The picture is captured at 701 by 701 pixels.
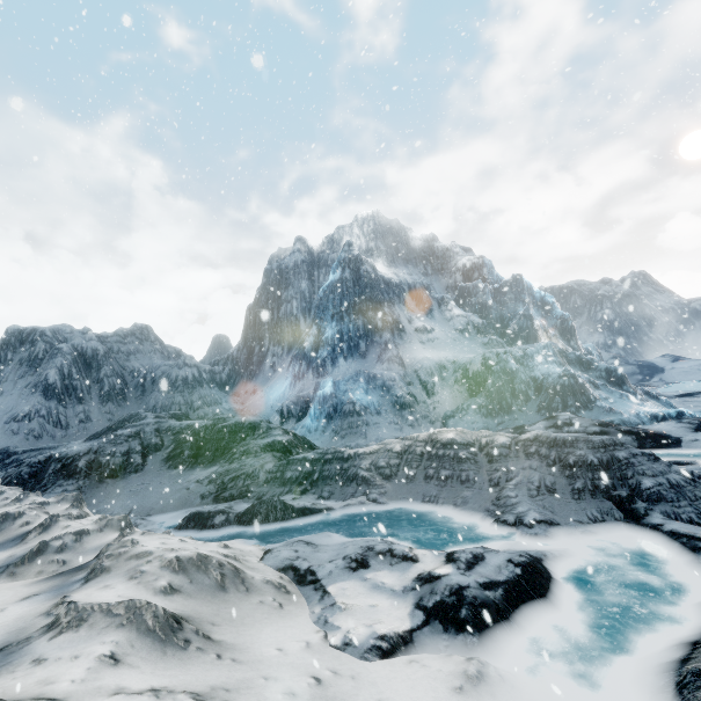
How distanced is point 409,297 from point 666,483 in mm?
35467

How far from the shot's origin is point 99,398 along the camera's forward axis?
28618mm

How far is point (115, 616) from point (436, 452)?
32.1 feet

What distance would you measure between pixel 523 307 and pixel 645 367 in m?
36.2

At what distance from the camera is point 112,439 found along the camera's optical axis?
56.6ft

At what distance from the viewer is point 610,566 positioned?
6561mm

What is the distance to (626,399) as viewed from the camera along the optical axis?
847 inches

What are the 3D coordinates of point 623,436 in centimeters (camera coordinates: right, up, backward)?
(1091, -341, -1503)

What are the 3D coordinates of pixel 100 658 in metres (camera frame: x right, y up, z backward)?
(-2.35, -2.88, -3.49)

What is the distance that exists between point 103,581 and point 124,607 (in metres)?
1.61

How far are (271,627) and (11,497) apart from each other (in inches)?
474

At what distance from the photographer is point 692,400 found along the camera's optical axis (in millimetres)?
25721

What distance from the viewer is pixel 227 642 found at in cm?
437

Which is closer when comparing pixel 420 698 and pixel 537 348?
pixel 420 698

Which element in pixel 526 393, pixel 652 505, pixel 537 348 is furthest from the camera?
pixel 537 348

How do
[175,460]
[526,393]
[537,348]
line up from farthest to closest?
1. [537,348]
2. [526,393]
3. [175,460]

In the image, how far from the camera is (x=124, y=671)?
11.3ft

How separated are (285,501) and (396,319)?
27978 millimetres

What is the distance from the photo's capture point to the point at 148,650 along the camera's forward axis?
3.78m

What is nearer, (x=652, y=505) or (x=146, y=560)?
(x=146, y=560)

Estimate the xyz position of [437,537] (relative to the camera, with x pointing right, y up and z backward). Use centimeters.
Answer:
(200, -429, -865)

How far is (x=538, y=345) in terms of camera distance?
82.6ft

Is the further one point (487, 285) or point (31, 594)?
point (487, 285)
